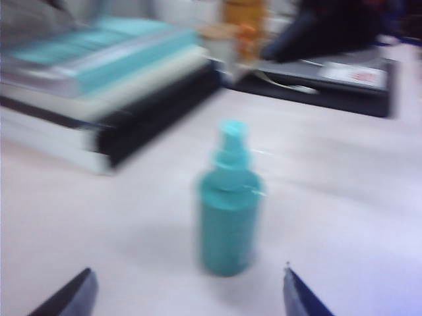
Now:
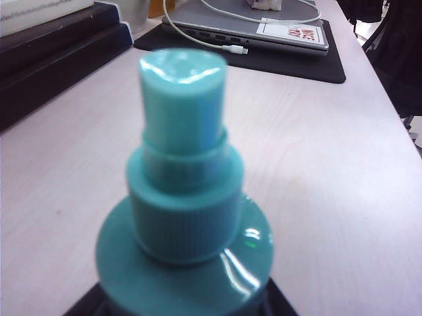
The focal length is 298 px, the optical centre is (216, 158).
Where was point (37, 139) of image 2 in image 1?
[170, 150]
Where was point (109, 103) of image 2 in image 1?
[209, 129]
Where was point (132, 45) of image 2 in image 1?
[223, 85]
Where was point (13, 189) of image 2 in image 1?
[161, 176]
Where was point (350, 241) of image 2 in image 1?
[358, 225]
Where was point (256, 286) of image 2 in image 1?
moved
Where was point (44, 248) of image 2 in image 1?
[180, 206]
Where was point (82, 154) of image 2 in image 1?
[195, 160]
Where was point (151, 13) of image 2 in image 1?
[237, 61]
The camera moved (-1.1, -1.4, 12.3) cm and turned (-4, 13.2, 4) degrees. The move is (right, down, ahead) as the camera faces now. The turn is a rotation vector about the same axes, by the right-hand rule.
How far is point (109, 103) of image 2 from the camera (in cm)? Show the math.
Same point in image 1: (209, 129)
Lens distortion: small
Without the rotation = (209, 129) rotated by (4, -13.2, -4) degrees = (135, 109)
Parallax in x = 135 - 109 = 26 px
Pixels from centre = 135 - 216 = -81 px
Depth = (focal length × move right - pixels from centre × move ahead) / parallax = (298 × (-1.1) - (-81) × 12.3) / 26 = (-327.8 - (-996.3)) / 26 = 668.5 / 26 = 25.7 cm
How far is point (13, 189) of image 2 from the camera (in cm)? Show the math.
Same point in image 1: (161, 176)
Lens distortion: small
Without the rotation = (161, 176) rotated by (4, -13.2, -4) degrees = (87, 162)
Parallax in x = 87 - 13 = 74 px
Pixels from centre = 87 - 216 = -129 px
Depth = (focal length × move right - pixels from centre × move ahead) / parallax = (298 × (-1.1) - (-129) × 12.3) / 74 = (-327.8 - (-1586.7)) / 74 = 1258.9 / 74 = 17.0 cm
